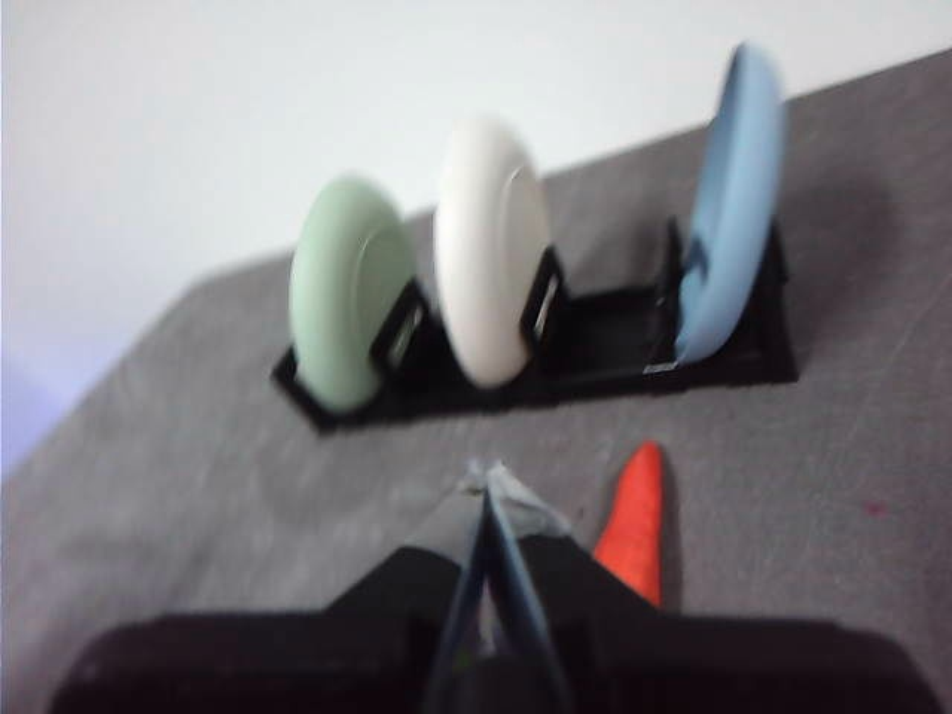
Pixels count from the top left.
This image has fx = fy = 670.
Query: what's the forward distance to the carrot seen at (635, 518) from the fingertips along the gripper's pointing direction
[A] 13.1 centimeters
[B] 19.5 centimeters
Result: B
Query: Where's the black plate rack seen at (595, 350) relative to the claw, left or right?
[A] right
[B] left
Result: A
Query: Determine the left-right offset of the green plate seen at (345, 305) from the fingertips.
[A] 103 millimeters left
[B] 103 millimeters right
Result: A
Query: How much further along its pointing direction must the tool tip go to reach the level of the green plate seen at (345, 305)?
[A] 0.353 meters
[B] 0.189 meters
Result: A
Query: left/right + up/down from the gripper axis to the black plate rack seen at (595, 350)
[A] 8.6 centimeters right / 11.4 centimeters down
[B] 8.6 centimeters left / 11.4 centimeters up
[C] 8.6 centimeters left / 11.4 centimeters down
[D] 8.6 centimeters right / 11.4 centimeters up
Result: A
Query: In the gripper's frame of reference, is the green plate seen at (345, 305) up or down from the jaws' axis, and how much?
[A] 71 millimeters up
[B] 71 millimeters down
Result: B
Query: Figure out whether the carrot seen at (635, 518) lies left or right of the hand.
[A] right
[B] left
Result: A
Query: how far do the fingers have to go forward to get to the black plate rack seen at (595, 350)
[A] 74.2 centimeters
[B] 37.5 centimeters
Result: B
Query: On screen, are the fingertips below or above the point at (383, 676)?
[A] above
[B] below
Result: A
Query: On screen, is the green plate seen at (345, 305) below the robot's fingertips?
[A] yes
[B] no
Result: B
